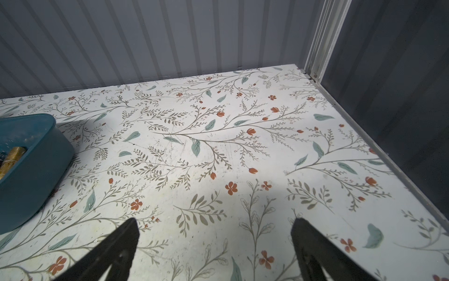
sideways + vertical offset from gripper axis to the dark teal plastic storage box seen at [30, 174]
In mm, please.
The in-plane displacement from the gripper axis to the dark teal plastic storage box seen at [30, 174] amounts to 238 millimetres to the left and 40 millimetres down.

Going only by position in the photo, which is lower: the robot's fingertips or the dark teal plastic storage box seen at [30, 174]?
In the photo, the robot's fingertips appear lower than the dark teal plastic storage box seen at [30, 174].

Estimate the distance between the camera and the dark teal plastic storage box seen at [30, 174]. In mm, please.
Depth: 199 millimetres.

